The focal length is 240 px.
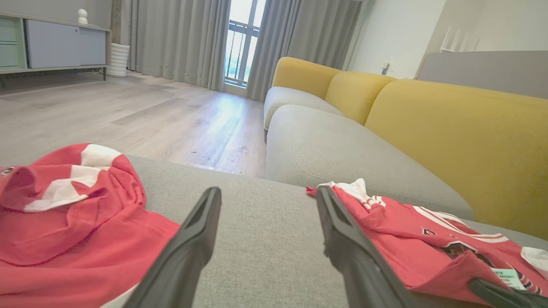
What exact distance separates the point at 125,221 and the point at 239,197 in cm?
16.1

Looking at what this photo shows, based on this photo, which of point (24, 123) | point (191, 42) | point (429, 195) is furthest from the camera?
point (191, 42)

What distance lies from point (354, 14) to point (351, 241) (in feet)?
13.054

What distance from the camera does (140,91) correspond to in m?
2.467

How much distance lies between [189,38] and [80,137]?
2.678m

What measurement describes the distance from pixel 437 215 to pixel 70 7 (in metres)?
3.268

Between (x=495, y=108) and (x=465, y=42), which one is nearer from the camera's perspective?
(x=495, y=108)

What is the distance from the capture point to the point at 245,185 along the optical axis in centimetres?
39.5

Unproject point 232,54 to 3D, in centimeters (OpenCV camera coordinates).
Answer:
(-60.9, -145.0, 367.1)

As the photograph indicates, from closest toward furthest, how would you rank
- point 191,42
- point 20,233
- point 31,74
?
point 20,233 → point 31,74 → point 191,42

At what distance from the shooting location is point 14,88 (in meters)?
1.640

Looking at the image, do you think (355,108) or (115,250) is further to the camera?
(355,108)

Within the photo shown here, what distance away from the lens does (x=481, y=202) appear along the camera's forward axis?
2.346 feet

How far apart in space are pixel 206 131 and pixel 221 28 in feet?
7.319

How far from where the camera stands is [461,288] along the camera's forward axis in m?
0.219

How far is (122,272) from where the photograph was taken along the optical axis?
16.5 cm

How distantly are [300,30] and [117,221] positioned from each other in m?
3.696

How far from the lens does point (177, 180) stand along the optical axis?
0.358m

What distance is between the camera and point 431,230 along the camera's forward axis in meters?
0.359

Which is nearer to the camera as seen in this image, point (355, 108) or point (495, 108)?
point (495, 108)

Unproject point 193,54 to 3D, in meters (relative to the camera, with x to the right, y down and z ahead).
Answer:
(-1.123, -1.393, 3.500)

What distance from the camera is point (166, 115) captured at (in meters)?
1.920

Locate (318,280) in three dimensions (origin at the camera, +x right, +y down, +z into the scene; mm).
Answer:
(43, 123, 229)
